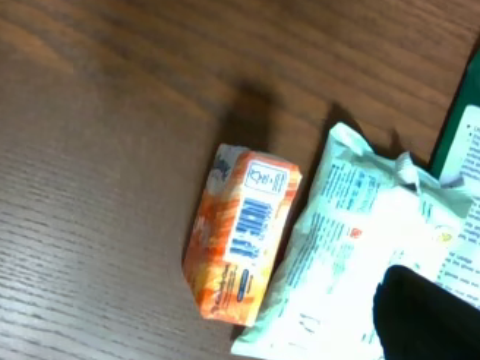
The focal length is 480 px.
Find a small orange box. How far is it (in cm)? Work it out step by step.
Location: (252, 182)
Edge pixels: (210, 317), (261, 154)
Apparent size = √((261 - 210)² + (317 - 154)²) = 171 px
Physical size ≈ 7.4 cm
Depth = focal length · physical size / apparent size = 480 · 7.4 / 171 = 20.8 cm
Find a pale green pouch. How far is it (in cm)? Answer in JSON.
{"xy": [379, 221], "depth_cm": 23.4}
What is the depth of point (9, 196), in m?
0.245
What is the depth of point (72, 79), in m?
0.246
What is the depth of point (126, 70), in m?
0.249
